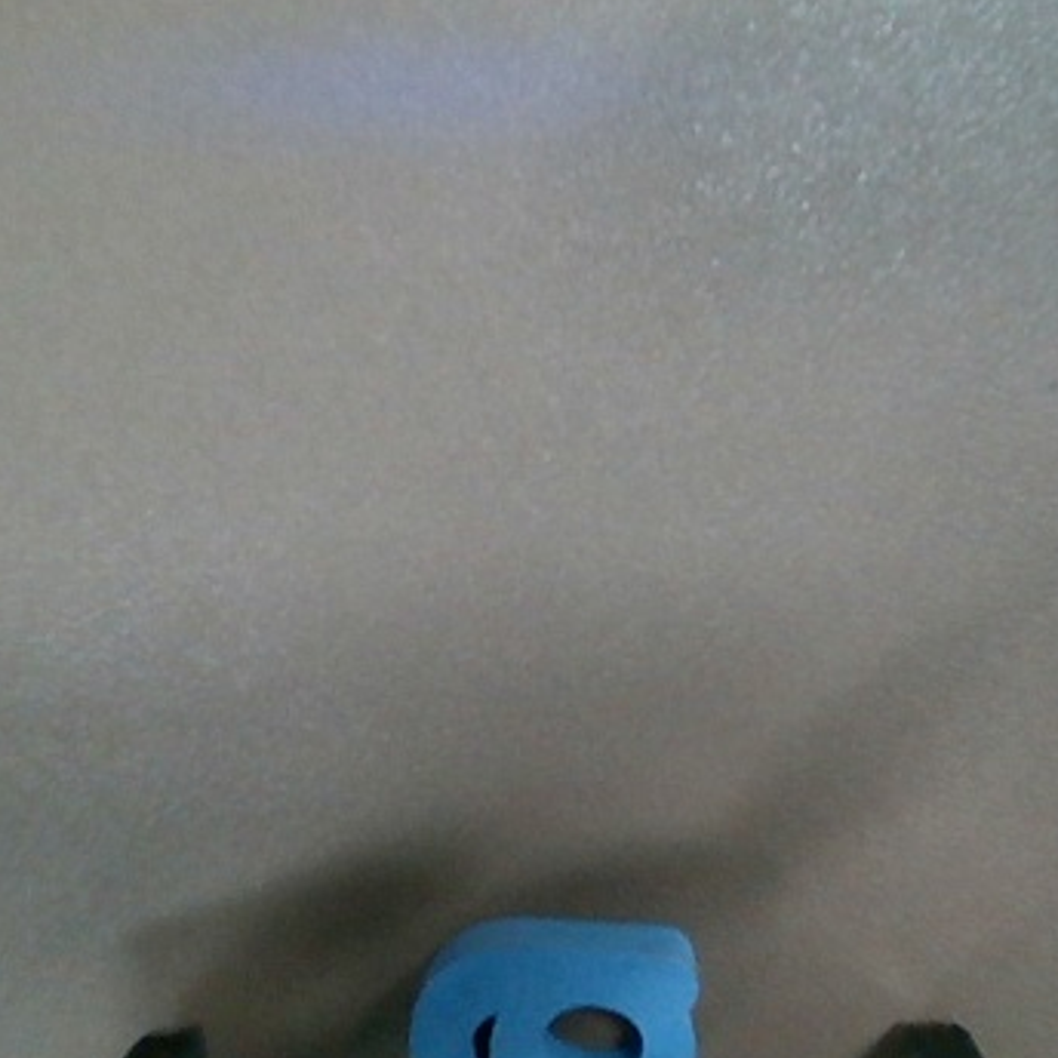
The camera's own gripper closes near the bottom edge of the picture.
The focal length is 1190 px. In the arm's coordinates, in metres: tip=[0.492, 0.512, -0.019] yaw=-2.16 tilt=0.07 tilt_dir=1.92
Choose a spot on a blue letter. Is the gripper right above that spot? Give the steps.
Blue letter: pixel (512, 976)
Going straight down, the gripper lands at: (558, 1047)
Gap right in the picture ≈ -0.002 m
Gap up in the picture ≈ 0.024 m
Picture right, in the arm's axes = (cos(yaw), sin(yaw)) = (cos(-2.16), sin(-2.16)) = (-0.556, -0.831)
Picture up, in the arm's axes = (-sin(yaw), cos(yaw)) = (0.831, -0.556)
Move = gap right · picture right + gap up · picture up = -0.002 · (-0.556, -0.831) + 0.024 · (0.831, -0.556) = (0.021, -0.012) m
New position = tip + move = (0.492, 0.512) + (0.021, -0.012) = (0.513, 0.500) m
Length of the move = √(0.021² + (-0.012)²) = 0.024 m
Lined up (within 0.02 m)? 0.024 ≥ 0.02, so no
